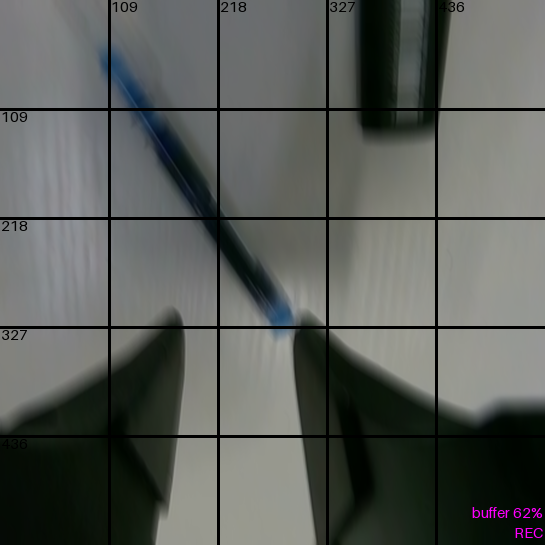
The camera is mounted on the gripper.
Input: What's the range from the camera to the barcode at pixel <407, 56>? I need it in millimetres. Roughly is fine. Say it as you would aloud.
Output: One hundred thirty-nine millimetres.
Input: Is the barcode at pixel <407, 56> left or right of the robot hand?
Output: Right.
